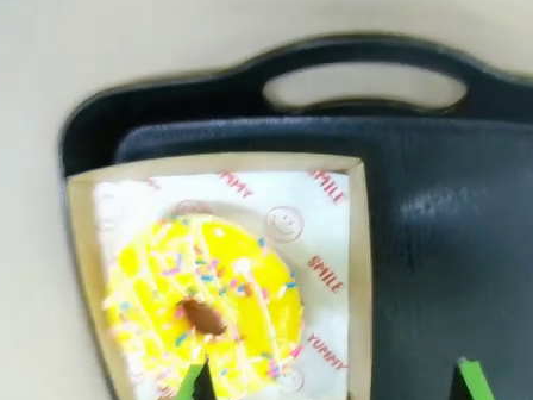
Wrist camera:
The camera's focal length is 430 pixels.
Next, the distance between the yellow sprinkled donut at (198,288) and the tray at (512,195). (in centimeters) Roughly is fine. 15 cm
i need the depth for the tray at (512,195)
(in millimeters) 191 mm
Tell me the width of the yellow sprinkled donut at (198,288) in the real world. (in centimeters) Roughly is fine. 9 cm
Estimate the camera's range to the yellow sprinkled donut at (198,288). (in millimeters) 187 mm
